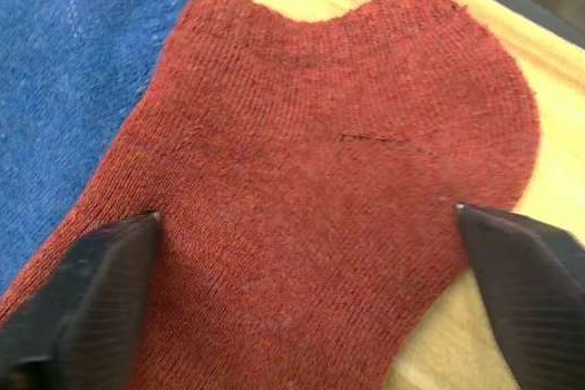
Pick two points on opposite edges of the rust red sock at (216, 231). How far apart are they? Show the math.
Real size ≈ 7.8 cm
Edge pixels: (105, 158), (398, 350)
Size in pixels = √((398 − 105)² + (350 − 158)²) = 350 px
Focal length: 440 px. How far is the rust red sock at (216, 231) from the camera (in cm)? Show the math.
Depth = focal length × real size ÷ size in pixels = 440 × 7.8 ÷ 350 = 9.8 cm
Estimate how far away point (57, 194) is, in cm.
10.5
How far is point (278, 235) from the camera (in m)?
0.097
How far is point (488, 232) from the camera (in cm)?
8.7
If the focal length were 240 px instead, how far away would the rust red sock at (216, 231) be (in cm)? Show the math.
Depth = focal length × real size ÷ size in pixels = 240 × 7.8 ÷ 350 = 5.3 cm
